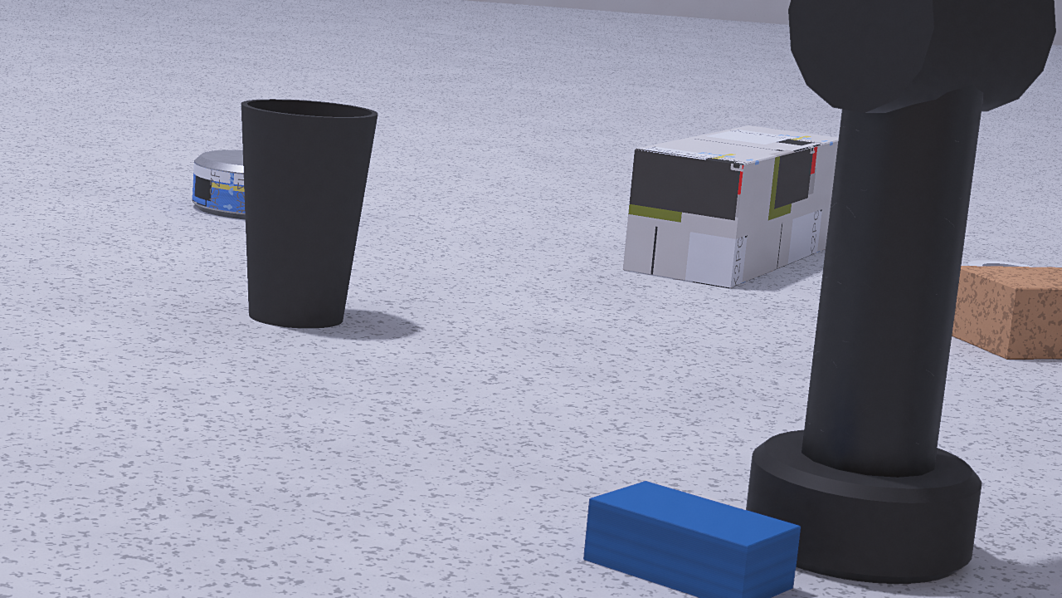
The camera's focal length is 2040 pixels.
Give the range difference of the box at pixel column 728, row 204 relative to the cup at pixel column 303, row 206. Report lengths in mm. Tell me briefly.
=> Around 219 mm, I think.
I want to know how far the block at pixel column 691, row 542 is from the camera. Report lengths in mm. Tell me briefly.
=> I'd say 685 mm.
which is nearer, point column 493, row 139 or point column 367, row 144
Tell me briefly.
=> I'd say point column 367, row 144.
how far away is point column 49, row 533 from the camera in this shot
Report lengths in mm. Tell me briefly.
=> I'd say 692 mm.
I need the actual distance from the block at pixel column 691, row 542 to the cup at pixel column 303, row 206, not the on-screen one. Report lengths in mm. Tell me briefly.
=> Roughly 389 mm in a straight line.
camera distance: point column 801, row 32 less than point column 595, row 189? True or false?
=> True.
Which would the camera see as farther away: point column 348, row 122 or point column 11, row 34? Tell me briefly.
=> Point column 11, row 34 is deeper.
